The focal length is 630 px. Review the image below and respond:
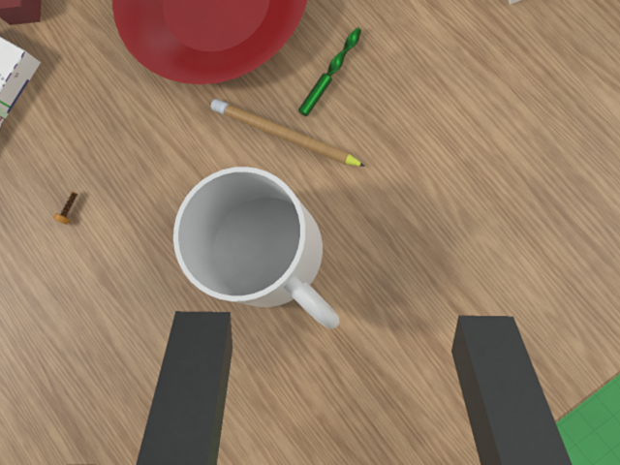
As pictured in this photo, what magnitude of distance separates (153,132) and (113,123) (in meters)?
0.034

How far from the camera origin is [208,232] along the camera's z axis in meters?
0.436

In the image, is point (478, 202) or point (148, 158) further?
point (148, 158)

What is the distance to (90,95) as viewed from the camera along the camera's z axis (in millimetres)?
491

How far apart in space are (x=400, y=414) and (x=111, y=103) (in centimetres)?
31.3

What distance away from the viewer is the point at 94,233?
1.547ft

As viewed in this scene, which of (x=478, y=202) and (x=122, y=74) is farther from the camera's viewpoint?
(x=122, y=74)

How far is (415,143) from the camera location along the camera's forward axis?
446mm

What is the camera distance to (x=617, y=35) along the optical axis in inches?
17.18

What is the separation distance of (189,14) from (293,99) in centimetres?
10.8

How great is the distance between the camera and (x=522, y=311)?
1.368 ft

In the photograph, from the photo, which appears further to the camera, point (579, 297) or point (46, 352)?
point (46, 352)

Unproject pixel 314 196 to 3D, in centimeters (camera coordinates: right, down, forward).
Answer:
(0.3, -2.6, 45.1)

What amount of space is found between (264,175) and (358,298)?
0.114m

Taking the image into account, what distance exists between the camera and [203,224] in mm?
422

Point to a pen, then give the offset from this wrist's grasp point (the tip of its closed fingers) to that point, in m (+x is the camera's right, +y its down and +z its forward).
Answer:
(285, 133), offset (-0.025, -0.094, 0.304)

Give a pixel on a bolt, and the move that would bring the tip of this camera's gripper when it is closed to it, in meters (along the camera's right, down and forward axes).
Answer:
(66, 209), offset (-0.189, -0.040, 0.322)

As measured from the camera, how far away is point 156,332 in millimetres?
452

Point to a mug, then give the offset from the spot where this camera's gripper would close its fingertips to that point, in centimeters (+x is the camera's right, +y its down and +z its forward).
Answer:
(251, 242), offset (-4.9, -1.6, 30.0)

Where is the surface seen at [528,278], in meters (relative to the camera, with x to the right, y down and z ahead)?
(0.144, 0.030, 0.420)
